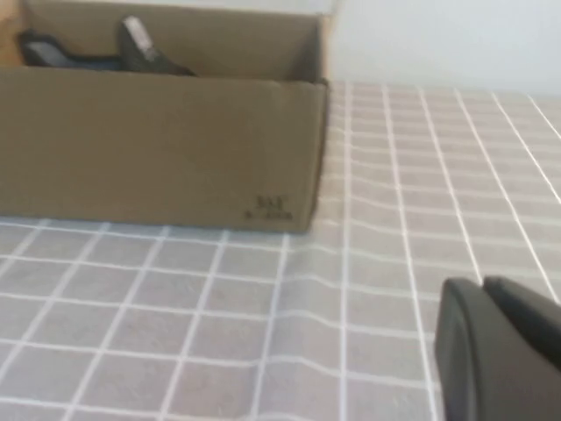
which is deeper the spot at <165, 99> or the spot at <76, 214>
The spot at <76, 214> is farther.
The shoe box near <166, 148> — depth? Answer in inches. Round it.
That's 15 inches.
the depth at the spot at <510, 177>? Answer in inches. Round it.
Its depth is about 20 inches.
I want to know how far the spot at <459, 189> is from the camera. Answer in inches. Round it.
Roughly 19 inches from the viewpoint.
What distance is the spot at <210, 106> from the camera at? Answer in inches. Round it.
Roughly 14 inches.
